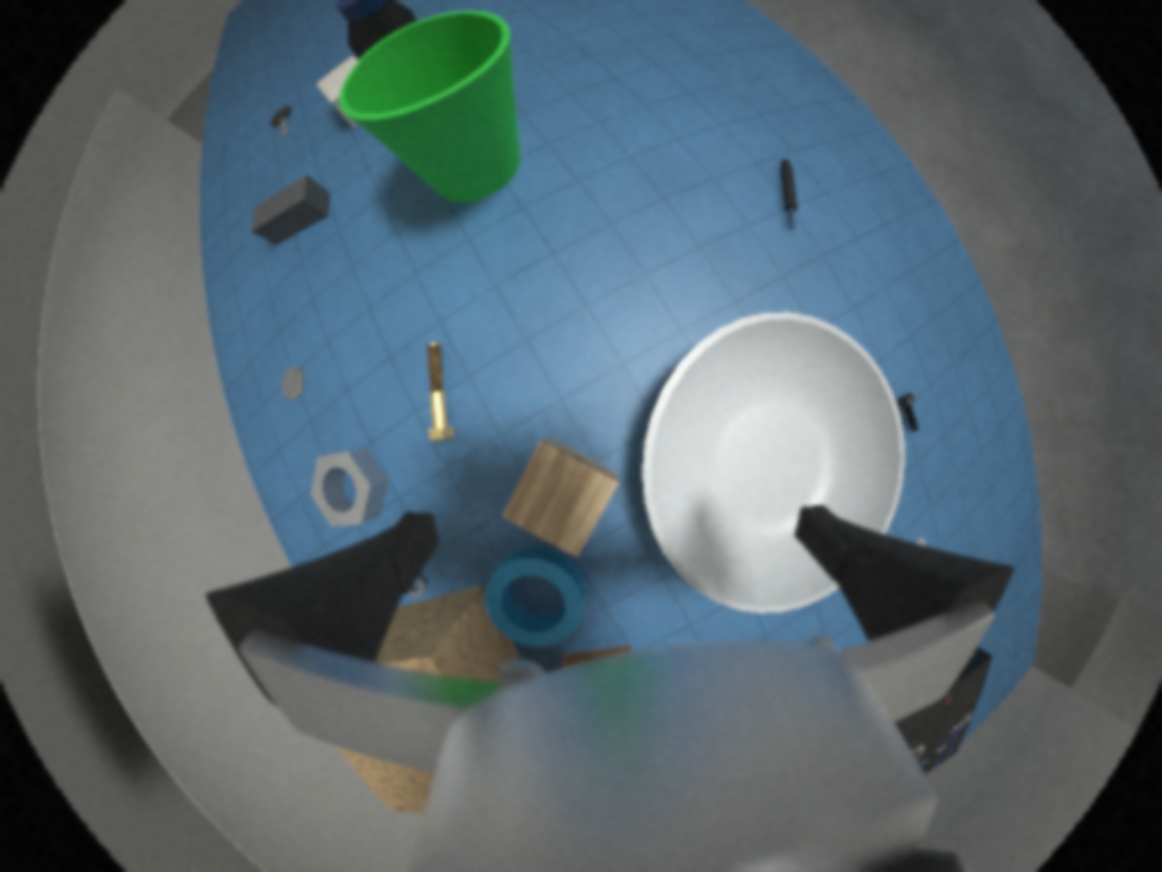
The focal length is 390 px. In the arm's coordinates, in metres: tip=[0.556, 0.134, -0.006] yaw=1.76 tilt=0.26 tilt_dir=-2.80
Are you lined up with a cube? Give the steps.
Cube: at (561, 496)
Spot straight below the gripper: (613, 483)
Error right in the image ~ -0.022 m
Error up in the image ~ 0.000 m
Image right, in the arm's axes = (cos(yaw), sin(yaw)) = (cos(1.76), sin(1.76)) = (-0.188, 0.982)
Image up, in the arm's axes = (-sin(yaw), cos(yaw)) = (-0.982, -0.188)
Move = error right * image right + error up * image up = -0.022 * (-0.188, 0.982) + 0.000 * (-0.982, -0.188) = (0.004, -0.022) m
New position = tip + move = (0.556, 0.134) + (0.004, -0.022) = (0.560, 0.112) m
Distance to move = sqrt(0.004**2 + (-0.022)**2) = 0.022 m
Lined up (within 0.02 m)? 0.022 >= 0.02, so no
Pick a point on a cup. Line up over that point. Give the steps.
Cup: at (455, 121)
Spot straight below the gripper: (613, 483)
Error right in the image ~ -0.061 m
Error up in the image ~ 0.153 m
Image right, in the arm's axes = (cos(yaw), sin(yaw)) = (cos(1.76), sin(1.76)) = (-0.188, 0.982)
Image up, in the arm's axes = (-sin(yaw), cos(yaw)) = (-0.982, -0.188)
Move = error right * image right + error up * image up = -0.061 * (-0.188, 0.982) + 0.153 * (-0.982, -0.188) = (-0.139, -0.089) m
New position = tip + move = (0.556, 0.134) + (-0.139, -0.089) = (0.417, 0.045) m
Distance to move = sqrt((-0.139)**2 + (-0.089)**2) = 0.165 m
Lined up before moving (within 0.02 m)? 0.165 >= 0.02, so no
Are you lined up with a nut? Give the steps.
Nut: at (334, 489)
Spot straight below the gripper: (613, 483)
Error right in the image ~ -0.157 m
Error up in the image ~ -0.005 m
Image right, in the arm's axes = (cos(yaw), sin(yaw)) = (cos(1.76), sin(1.76)) = (-0.188, 0.982)
Image up, in the arm's axes = (-sin(yaw), cos(yaw)) = (-0.982, -0.188)
Move = error right * image right + error up * image up = -0.157 * (-0.188, 0.982) + (-0.005) * (-0.982, -0.188) = (0.034, -0.153) m
New position = tip + move = (0.556, 0.134) + (0.034, -0.153) = (0.590, -0.019) m
Distance to move = sqrt(0.034**2 + (-0.153)**2) = 0.157 m
Lined up (within 0.02 m)? 0.157 >= 0.02, so no
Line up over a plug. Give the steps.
Plug: at (788, 189)
Spot straight below the gripper: (613, 483)
Error right in the image ~ 0.107 m
Error up in the image ~ 0.166 m
Image right, in the arm's axes = (cos(yaw), sin(yaw)) = (cos(1.76), sin(1.76)) = (-0.188, 0.982)
Image up, in the arm's axes = (-sin(yaw), cos(yaw)) = (-0.982, -0.188)
Move = error right * image right + error up * image up = 0.107 * (-0.188, 0.982) + 0.166 * (-0.982, -0.188) = (-0.183, 0.074) m
New position = tip + move = (0.556, 0.134) + (-0.183, 0.074) = (0.373, 0.208) m
Distance to move = sqrt((-0.183)**2 + 0.074**2) = 0.197 m
Lined up before moving (within 0.02 m)? 0.197 >= 0.02, so no
